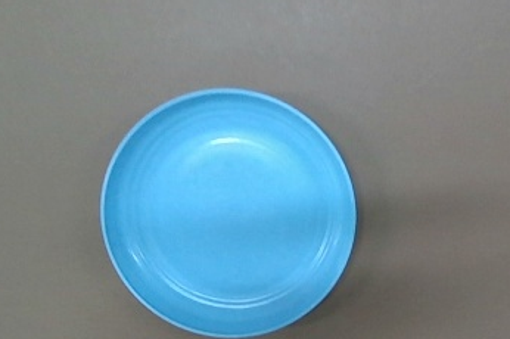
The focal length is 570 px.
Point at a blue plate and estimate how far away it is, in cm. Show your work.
Location: (232, 211)
Edge pixels: (100, 213), (355, 213)
Span in pixels = 355 − 100 = 255 px
Actual span ≈ 19.7 cm
Depth = focal length × actual span ÷ span in pixels = 570 × 19.7 ÷ 255 = 44.0 cm
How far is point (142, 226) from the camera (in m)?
0.457
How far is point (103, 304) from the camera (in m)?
0.476
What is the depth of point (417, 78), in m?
0.456
